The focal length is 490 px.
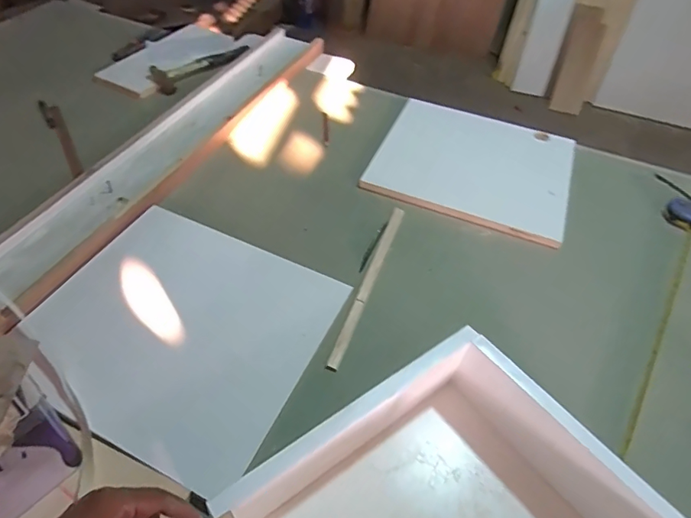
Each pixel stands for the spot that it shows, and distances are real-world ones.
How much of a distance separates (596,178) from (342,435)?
886mm

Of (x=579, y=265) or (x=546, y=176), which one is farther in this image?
(x=546, y=176)

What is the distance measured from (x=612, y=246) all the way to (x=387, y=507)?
66.4 cm

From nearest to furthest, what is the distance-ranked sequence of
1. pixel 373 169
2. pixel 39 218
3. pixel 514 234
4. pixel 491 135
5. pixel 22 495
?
pixel 22 495 → pixel 39 218 → pixel 514 234 → pixel 373 169 → pixel 491 135

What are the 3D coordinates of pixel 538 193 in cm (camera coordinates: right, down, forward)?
(41.3, -14.1, 108.5)

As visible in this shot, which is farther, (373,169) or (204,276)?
(373,169)

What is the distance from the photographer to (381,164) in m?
1.10

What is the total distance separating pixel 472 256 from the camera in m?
0.96

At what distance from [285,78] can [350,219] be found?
1.827ft

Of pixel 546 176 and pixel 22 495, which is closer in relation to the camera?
pixel 22 495

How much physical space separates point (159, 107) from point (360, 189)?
0.60m

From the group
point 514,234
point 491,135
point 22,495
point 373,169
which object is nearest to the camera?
point 22,495

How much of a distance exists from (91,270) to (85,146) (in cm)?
44.9

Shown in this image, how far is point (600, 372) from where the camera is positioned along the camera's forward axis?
80.9cm

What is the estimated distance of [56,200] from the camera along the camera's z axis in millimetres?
886

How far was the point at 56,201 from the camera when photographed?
0.88 meters

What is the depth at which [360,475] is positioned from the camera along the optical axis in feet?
2.08

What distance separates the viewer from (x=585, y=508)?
26.28 inches

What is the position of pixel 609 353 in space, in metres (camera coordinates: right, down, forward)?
(0.425, 0.153, 0.824)

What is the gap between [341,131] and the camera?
1.20m

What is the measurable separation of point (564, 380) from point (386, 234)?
1.278 ft

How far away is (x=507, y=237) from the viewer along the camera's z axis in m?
0.98

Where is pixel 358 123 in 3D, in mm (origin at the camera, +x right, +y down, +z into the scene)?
(30, -339, 1223)
